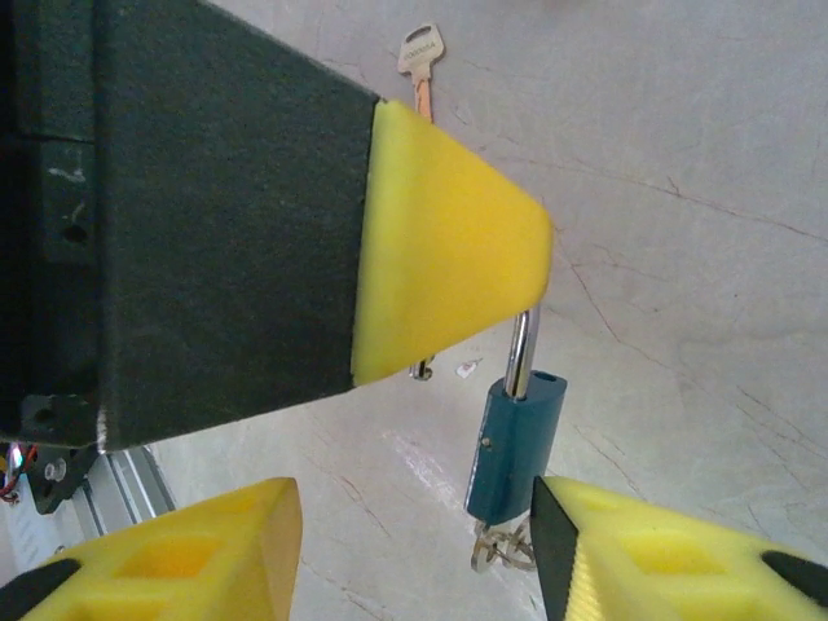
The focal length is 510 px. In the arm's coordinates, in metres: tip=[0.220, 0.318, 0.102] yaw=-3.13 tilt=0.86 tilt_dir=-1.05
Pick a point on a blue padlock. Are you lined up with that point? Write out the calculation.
Blue padlock: at (515, 446)
Spot straight below the gripper: (550, 478)
Gap right in the image ~ 0.017 m, ignoring height (the point only appears left of the landing spot because of the viewpoint)
Gap up in the image ~ 0.010 m
Image right, in the arm's axes = (cos(yaw), sin(yaw)) = (cos(-3.13), sin(-3.13)) = (-1.000, -0.012)
Image up, in the arm's axes = (-sin(yaw), cos(yaw)) = (0.012, -1.000)
Move = gap right * image right + gap up * image up = 0.017 * (-1.000, -0.012) + 0.010 * (0.012, -1.000) = (-0.017, -0.010) m
Goal = tip + move = (0.220, 0.318) + (-0.017, -0.010) = (0.203, 0.308) m
Distance to move = sqrt((-0.017)**2 + (-0.010)**2) = 0.01972 m
Lined up (within 0.02 m)? 0.01972 < 0.02, so yes
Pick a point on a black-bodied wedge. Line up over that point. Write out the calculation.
Black-bodied wedge: at (440, 246)
Spot straight below the gripper: (550, 478)
Gap right in the image ~ 0.022 m, ignoring height (the point only appears left of the landing spot because of the viewpoint)
Gap up in the image ~ 0.035 m
Image right, in the arm's axes = (cos(yaw), sin(yaw)) = (cos(-3.13), sin(-3.13)) = (-1.000, -0.012)
Image up, in the arm's axes = (-sin(yaw), cos(yaw)) = (0.012, -1.000)
Move = gap right * image right + gap up * image up = 0.022 * (-1.000, -0.012) + 0.035 * (0.012, -1.000) = (-0.022, -0.035) m
Goal = tip + move = (0.220, 0.318) + (-0.022, -0.035) = (0.198, 0.283) m
Distance to move = sqrt((-0.022)**2 + (-0.035)**2) = 0.041 m
Already lined up (within 0.02 m)? 0.041 >= 0.02, so no
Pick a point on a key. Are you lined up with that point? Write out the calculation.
Key: at (421, 58)
Spot straight below the gripper: (550, 478)
Gap right in the image ~ -0.042 m
Gap up in the image ~ 0.182 m
Image right, in the arm's axes = (cos(yaw), sin(yaw)) = (cos(-3.13), sin(-3.13)) = (-1.000, -0.012)
Image up, in the arm's axes = (-sin(yaw), cos(yaw)) = (0.012, -1.000)
Move = gap right * image right + gap up * image up = -0.042 * (-1.000, -0.012) + 0.182 * (0.012, -1.000) = (0.044, -0.181) m
Goal = tip + move = (0.220, 0.318) + (0.044, -0.181) = (0.264, 0.137) m
Distance to move = sqrt(0.044**2 + (-0.181)**2) = 0.186 m
Lined up (within 0.02 m)? 0.186 >= 0.02, so no
